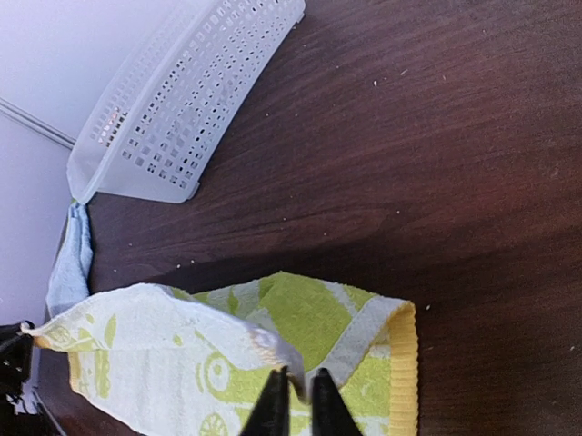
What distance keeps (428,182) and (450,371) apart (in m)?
0.100

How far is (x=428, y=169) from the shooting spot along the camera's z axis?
0.532 ft

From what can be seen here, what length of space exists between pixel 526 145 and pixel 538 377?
0.116m

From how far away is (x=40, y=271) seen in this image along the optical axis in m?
0.629

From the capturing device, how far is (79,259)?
1.372 ft

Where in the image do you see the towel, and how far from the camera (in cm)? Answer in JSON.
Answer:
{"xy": [182, 350], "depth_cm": 22.1}

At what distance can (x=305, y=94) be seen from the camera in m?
0.253

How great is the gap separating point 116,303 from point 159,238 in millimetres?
84

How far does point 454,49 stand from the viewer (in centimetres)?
17.8

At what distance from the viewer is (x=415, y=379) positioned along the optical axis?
123 mm

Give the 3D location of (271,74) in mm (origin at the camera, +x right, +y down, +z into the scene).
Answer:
(-25, -148, 299)

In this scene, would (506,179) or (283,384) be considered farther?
(506,179)

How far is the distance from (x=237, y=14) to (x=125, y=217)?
0.305m

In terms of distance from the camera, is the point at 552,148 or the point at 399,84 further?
the point at 399,84

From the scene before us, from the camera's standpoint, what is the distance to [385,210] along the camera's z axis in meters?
0.170

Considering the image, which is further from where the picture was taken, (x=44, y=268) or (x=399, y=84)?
(x=44, y=268)

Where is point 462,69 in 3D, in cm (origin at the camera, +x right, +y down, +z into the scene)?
(11.2, -9.8, 17.0)

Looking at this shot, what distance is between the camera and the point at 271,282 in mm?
185
